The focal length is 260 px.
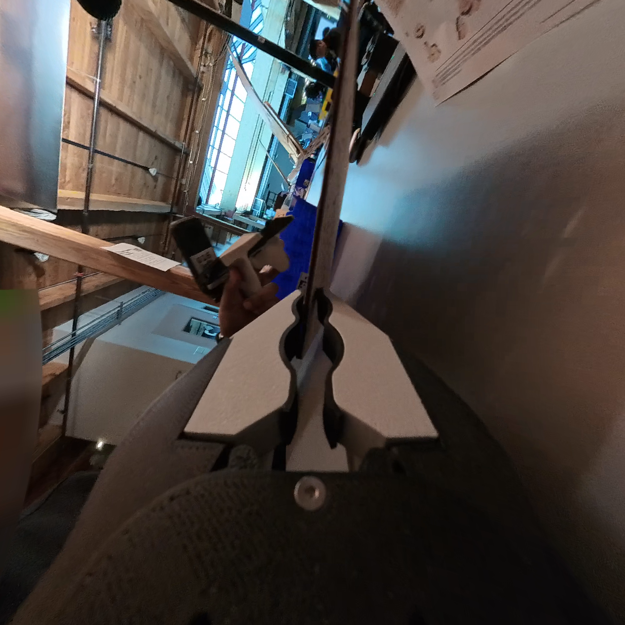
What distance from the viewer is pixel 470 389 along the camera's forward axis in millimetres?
120

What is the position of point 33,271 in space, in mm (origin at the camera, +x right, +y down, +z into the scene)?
(-3300, -482, 3096)

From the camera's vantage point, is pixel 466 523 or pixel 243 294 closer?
pixel 466 523

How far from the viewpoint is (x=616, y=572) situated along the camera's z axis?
65mm

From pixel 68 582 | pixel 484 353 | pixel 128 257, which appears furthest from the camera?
pixel 128 257

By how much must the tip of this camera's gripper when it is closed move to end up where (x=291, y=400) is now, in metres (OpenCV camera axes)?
(-0.006, 0.039, -0.079)

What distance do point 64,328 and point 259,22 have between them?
6.201 meters

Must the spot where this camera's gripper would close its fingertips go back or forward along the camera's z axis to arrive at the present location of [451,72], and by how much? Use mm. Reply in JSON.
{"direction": "forward", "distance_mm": 58}

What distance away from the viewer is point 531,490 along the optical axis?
86 millimetres

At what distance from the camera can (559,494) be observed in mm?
79

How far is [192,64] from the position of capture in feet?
15.719

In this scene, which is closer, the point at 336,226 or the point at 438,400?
the point at 438,400

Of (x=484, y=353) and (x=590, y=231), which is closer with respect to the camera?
(x=590, y=231)

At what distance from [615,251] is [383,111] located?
425 millimetres

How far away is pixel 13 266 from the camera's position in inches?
111.65

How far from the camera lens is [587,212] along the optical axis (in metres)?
0.096

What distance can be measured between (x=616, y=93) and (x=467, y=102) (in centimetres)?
12.6

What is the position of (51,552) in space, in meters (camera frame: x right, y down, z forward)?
(-0.269, 0.247, 0.270)

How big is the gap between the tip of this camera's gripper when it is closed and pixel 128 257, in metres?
2.112

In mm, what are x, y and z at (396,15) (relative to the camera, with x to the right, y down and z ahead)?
(69, -244, 215)

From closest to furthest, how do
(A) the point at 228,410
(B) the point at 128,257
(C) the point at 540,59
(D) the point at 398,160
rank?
1. (A) the point at 228,410
2. (C) the point at 540,59
3. (D) the point at 398,160
4. (B) the point at 128,257

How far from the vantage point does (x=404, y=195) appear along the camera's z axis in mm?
259

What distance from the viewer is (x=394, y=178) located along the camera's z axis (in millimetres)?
302

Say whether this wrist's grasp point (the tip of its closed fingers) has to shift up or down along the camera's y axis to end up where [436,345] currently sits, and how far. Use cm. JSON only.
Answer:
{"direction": "down", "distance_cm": 3.3}

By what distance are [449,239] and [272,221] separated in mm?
213

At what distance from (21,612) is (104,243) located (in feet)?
7.873

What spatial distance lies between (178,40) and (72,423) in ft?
20.382
